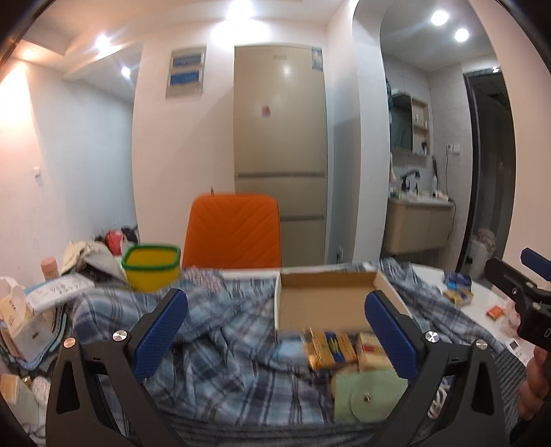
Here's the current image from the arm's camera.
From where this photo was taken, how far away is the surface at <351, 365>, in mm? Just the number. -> 237
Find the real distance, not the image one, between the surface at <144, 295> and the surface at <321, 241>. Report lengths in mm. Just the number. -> 1089
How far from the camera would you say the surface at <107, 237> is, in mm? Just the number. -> 2179
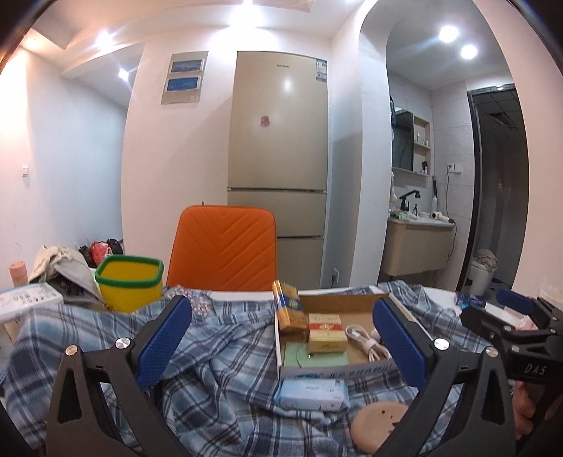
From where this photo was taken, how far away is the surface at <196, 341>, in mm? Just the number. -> 264
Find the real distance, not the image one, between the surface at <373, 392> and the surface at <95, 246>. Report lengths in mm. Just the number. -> 2970
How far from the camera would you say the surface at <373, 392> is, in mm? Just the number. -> 203
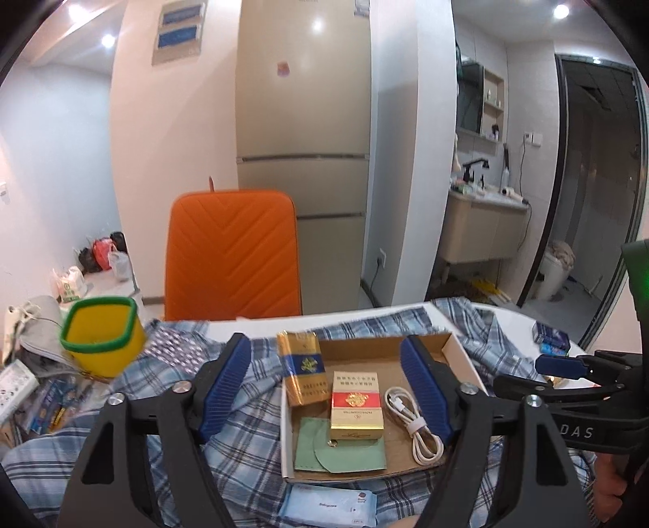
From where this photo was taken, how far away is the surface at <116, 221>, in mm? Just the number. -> 2259
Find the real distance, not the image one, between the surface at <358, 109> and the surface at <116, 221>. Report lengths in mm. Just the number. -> 3074
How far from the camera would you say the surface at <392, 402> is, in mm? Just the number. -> 261
